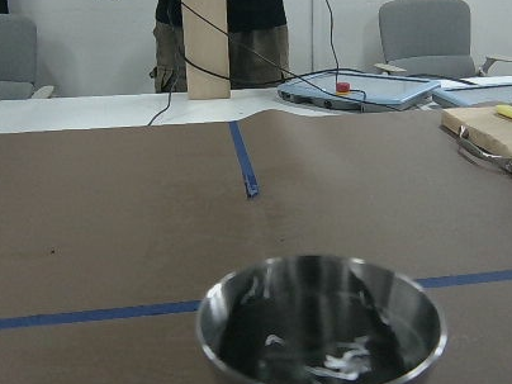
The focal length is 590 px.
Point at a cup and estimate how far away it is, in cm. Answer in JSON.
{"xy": [321, 345], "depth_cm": 22.5}
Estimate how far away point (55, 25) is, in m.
2.411
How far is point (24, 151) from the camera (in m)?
0.617
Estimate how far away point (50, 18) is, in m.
2.396
